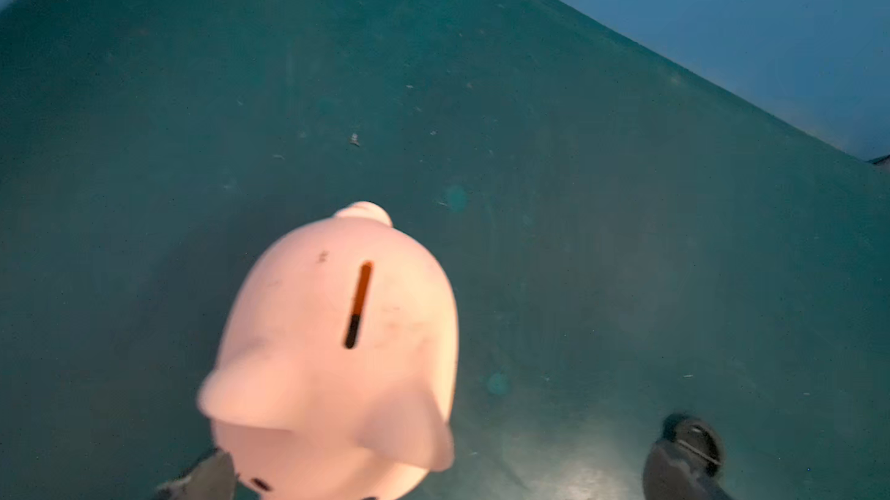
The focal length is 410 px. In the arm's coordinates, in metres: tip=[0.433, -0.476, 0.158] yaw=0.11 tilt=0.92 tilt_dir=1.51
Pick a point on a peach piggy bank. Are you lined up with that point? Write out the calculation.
Peach piggy bank: at (326, 396)
Spot straight below the gripper: (409, 428)
Gap right in the image ≈ -0.027 m
Gap up in the image ≈ 0.009 m
Image right, in the arm's axes = (cos(yaw), sin(yaw)) = (cos(0.11), sin(0.11)) = (0.994, 0.110)
Image up, in the arm's axes = (-sin(yaw), cos(yaw)) = (-0.110, 0.994)
Move = gap right × image right + gap up × image up = -0.027 × (0.994, 0.110) + 0.009 × (-0.110, 0.994) = (-0.028, 0.006) m
Target = tip + move = (0.433, -0.476) + (-0.028, 0.006) = (0.405, -0.470) m
Distance to move = √((-0.028)² + 0.006²) = 0.029 m
Lined up (within 0.02 m)? 0.029 ≥ 0.02, so no
